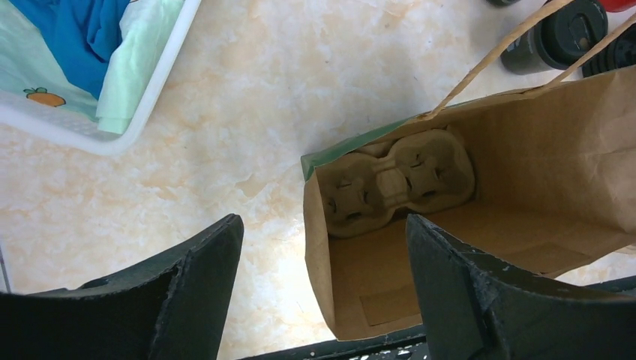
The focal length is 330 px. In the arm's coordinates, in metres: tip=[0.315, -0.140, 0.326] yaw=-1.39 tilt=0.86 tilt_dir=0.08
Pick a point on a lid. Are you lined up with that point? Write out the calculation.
Lid: at (575, 26)
Where the gripper would land if it went straight down: (297, 191)
Offset right in the image ≈ 0.321 m
Offset up in the image ≈ 0.197 m
Image right, in the arm's axes = (cos(yaw), sin(yaw)) = (cos(-1.39), sin(-1.39)) = (0.180, -0.984)
Image up, in the arm's axes = (-sin(yaw), cos(yaw)) = (0.984, 0.180)
Move = offset right × image right + offset up × image up = 0.321 × (0.180, -0.984) + 0.197 × (0.984, 0.180) = (0.252, -0.280) m
Target = tip + move = (0.315, -0.140) + (0.252, -0.280) = (0.567, -0.420) m
Length of the move = √(0.252² + (-0.280)²) = 0.377 m
Lined up (within 0.02 m)? 0.377 ≥ 0.02, so no
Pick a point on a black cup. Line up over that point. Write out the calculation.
Black cup: at (557, 41)
Where the gripper would land if it went straight down: (297, 191)
Offset right in the image ≈ 0.297 m
Offset up in the image ≈ 0.179 m
Image right, in the arm's axes = (cos(yaw), sin(yaw)) = (cos(-1.39), sin(-1.39)) = (0.180, -0.984)
Image up, in the arm's axes = (-sin(yaw), cos(yaw)) = (0.984, 0.180)
Move = offset right × image right + offset up × image up = 0.297 × (0.180, -0.984) + 0.179 × (0.984, 0.180) = (0.230, -0.260) m
Target = tip + move = (0.315, -0.140) + (0.230, -0.260) = (0.545, -0.400) m
Length of the move = √(0.230² + (-0.260)²) = 0.347 m
Lined up before the move (within 0.02 m)? 0.347 ≥ 0.02, so no
